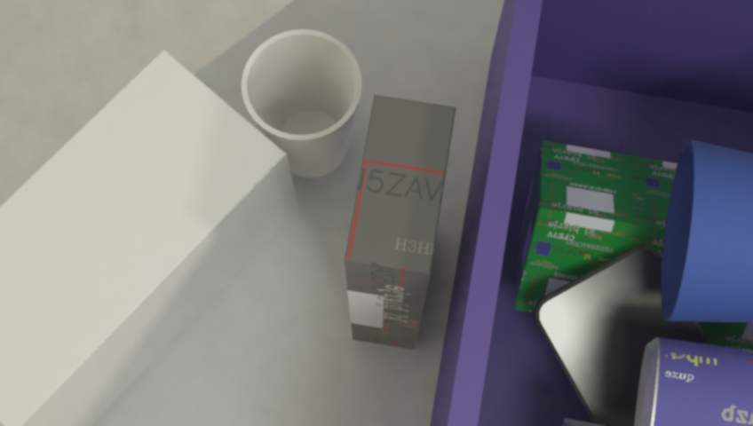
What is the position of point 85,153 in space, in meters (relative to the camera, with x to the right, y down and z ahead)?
(-0.159, -0.032, 0.584)

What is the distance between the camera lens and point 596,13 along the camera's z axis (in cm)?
61.1

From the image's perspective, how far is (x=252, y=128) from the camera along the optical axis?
0.589m

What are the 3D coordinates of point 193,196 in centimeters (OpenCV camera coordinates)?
(-9.9, -0.9, 57.7)

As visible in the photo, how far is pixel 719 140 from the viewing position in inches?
27.08

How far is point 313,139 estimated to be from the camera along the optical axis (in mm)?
596

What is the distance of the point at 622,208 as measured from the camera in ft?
1.898

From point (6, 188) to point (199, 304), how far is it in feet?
3.110

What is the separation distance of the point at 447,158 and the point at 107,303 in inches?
7.92

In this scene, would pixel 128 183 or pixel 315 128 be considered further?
pixel 315 128

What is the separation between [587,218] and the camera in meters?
0.569

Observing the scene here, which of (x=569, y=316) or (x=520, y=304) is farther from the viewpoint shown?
(x=520, y=304)

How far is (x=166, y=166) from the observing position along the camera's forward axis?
582 millimetres

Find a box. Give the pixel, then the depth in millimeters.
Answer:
(396,218), 477 millimeters

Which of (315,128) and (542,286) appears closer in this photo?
(542,286)

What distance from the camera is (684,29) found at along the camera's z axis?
610mm

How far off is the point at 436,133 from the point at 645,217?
5.87 inches

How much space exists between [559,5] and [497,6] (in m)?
0.116
